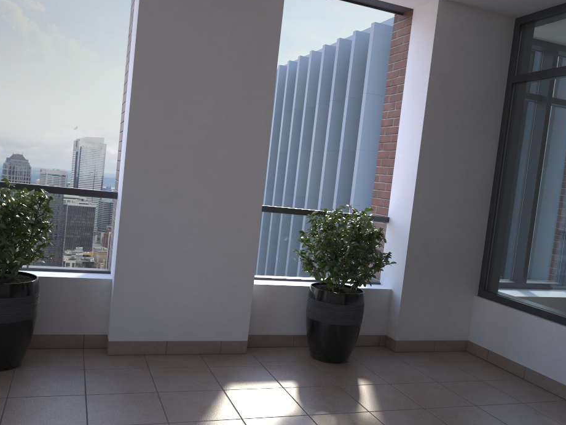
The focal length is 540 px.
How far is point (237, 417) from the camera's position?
2.98 m

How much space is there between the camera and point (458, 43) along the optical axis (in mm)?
4494

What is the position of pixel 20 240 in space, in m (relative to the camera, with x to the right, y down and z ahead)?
(-1.59, 0.17, 3.29)

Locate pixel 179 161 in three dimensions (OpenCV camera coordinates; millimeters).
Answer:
(-714, -352, 3763)

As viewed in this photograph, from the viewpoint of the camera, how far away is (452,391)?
149 inches

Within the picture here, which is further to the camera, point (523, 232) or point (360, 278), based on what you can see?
point (523, 232)

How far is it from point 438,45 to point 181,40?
6.83 feet

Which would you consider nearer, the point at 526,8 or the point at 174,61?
the point at 174,61

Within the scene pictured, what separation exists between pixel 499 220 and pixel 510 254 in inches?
12.8

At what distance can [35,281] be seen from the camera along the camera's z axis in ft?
10.9

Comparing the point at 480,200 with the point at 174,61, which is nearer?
the point at 174,61

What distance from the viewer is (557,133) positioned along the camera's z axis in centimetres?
420

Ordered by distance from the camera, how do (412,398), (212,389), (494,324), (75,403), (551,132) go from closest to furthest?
(75,403), (212,389), (412,398), (551,132), (494,324)

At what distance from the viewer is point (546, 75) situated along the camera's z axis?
4.31m

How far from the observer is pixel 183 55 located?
12.2 ft

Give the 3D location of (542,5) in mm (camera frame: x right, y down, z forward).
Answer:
(2033, -1620, 4307)

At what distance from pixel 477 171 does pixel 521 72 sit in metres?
0.89

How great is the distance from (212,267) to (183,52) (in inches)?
59.2

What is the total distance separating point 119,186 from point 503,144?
125 inches

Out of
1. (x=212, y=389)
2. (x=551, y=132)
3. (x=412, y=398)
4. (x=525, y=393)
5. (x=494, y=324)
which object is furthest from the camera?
(x=494, y=324)

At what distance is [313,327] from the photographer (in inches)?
160

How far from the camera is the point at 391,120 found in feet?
16.1

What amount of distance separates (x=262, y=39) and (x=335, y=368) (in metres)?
2.43
